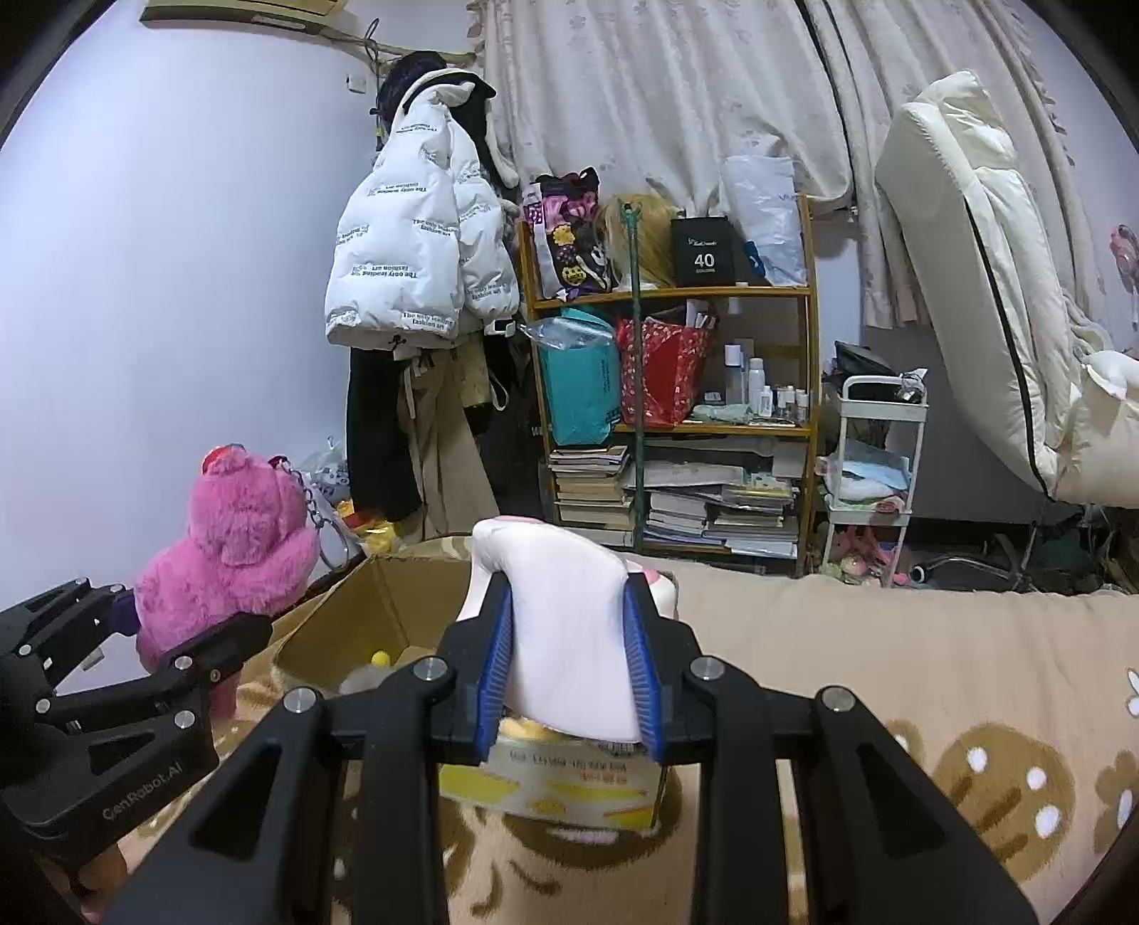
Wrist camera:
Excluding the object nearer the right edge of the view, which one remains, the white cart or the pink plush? The pink plush
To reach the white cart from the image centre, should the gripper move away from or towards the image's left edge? Away from
